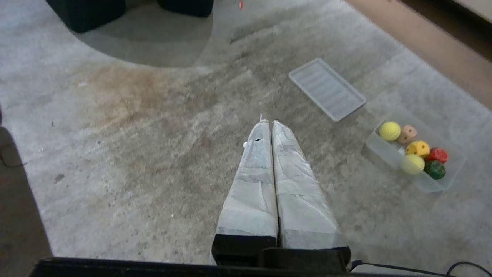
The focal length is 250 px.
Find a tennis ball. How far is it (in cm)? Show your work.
Location: (390, 130)
Edges: (382, 138), (397, 124)
Size in pixels = sqrt((397 - 382)**2 + (138 - 124)**2) = 21 px
Actual size ~ 6.5 cm
Depth = focal length * actual size / size in pixels = 250 * 6.5 / 21 = 77.4 cm
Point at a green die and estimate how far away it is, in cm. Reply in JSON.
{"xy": [434, 168], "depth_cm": 76.8}
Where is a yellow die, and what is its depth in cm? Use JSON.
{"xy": [419, 148], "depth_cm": 79.9}
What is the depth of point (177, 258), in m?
0.614
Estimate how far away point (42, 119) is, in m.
0.763
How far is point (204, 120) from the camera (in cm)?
82.3
